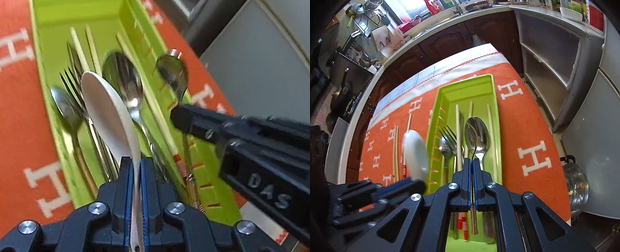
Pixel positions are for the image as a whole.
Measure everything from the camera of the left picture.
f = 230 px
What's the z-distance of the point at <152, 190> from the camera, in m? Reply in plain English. Along the camera's viewing axis, the point at <152, 190> is 0.094 meters out.
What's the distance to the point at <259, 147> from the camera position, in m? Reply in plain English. From the viewpoint of this photo, the point at <259, 147> is 0.100 meters away.
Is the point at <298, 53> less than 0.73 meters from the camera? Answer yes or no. Yes
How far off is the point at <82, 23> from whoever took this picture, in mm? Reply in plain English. The point at <82, 23> lies at roughly 243 millimeters from the camera.
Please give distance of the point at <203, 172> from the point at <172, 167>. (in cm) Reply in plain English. Measured point to point, the point at <203, 172> and the point at <172, 167> are 3.3 centimeters apart.
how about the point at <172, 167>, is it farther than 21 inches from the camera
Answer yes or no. No
